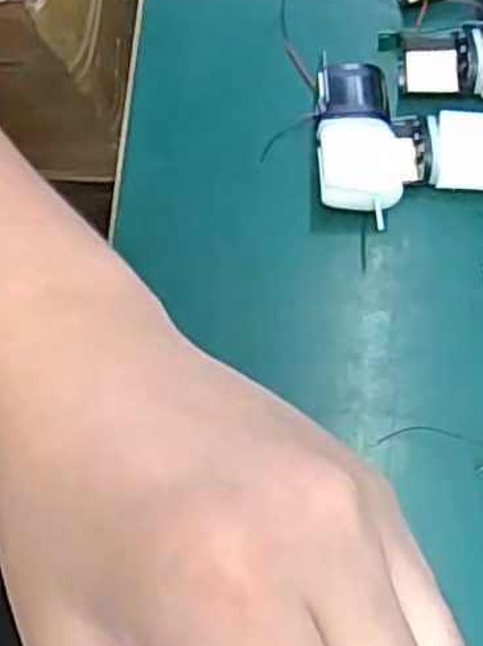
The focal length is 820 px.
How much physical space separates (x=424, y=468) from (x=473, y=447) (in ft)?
0.08

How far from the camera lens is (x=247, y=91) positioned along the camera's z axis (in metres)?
0.41

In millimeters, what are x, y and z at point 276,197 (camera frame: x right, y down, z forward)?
(17, -62, 399)

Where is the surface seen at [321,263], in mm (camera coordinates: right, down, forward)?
(39, -29, 390)

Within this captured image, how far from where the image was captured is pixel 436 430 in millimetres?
366

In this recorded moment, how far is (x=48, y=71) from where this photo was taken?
42.2 centimetres

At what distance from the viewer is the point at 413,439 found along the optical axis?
14.45 inches

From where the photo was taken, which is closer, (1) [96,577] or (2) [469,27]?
(1) [96,577]

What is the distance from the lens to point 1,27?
1.291ft

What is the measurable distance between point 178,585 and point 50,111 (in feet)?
1.22

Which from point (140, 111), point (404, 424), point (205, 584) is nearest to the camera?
point (205, 584)

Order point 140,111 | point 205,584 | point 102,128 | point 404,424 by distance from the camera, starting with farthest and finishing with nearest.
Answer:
point 102,128, point 140,111, point 404,424, point 205,584

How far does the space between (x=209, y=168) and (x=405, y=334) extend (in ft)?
0.42

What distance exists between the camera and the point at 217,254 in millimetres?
397

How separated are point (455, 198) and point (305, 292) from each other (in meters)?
0.09

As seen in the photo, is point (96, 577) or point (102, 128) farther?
point (102, 128)

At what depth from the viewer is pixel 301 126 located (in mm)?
405

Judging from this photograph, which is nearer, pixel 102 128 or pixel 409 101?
pixel 409 101

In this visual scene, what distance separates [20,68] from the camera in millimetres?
425

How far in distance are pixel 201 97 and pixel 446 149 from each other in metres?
0.13

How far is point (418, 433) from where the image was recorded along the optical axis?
36.7cm

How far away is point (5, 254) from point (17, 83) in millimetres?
259

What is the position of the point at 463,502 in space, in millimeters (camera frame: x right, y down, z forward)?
(100, 80, 362)
